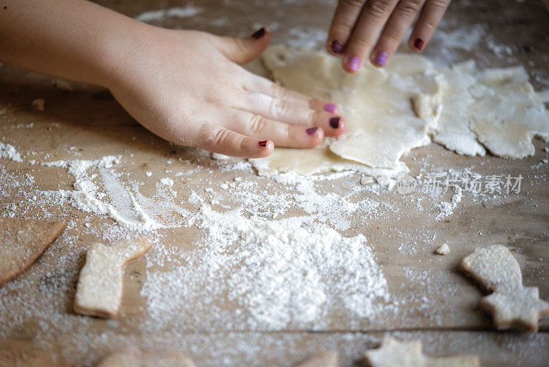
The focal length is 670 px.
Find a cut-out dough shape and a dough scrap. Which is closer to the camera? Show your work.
Cut-out dough shape: at (106, 276), depth: about 35.0 cm
Dough scrap: at (357, 109), depth: about 45.5 cm
Compare the depths: 35.0 < 45.5
Closer: cut-out dough shape
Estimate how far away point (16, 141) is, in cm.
42.4
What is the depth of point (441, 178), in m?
0.415
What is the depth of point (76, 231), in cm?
37.7
